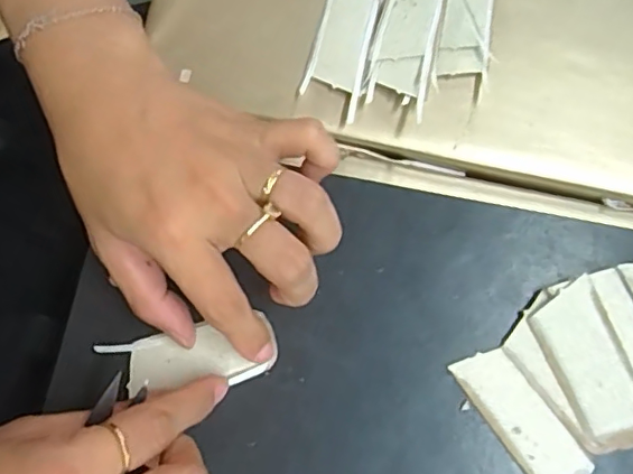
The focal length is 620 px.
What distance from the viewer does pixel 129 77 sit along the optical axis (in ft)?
0.85

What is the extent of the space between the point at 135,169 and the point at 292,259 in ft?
0.23

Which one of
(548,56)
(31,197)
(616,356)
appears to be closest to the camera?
(616,356)

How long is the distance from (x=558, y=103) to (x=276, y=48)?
0.517 ft

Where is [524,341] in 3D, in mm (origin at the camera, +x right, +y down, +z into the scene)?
(96, 47, 290)

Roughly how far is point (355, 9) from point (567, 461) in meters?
0.25

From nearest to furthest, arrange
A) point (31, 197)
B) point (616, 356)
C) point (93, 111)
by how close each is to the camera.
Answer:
1. point (93, 111)
2. point (616, 356)
3. point (31, 197)

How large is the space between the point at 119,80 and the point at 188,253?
0.08 metres

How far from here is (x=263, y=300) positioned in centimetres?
29.5

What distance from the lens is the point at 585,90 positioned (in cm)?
33.5

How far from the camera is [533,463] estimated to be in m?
0.28

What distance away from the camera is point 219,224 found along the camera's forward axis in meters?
0.24

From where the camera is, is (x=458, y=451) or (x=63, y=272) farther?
(x=63, y=272)

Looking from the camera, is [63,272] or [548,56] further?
[63,272]

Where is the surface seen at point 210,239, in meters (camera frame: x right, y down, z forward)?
(-0.042, 0.001, 0.249)

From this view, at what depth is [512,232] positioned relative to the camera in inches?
11.85

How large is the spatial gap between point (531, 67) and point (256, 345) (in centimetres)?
21.0

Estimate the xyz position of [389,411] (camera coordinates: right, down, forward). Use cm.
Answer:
(3.3, 7.9, 29.0)

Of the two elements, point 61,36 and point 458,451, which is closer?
point 61,36

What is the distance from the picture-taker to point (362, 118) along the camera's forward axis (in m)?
0.33

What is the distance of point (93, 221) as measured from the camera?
0.858 ft

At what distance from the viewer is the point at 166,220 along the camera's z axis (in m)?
0.24

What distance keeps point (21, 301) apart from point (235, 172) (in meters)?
0.19
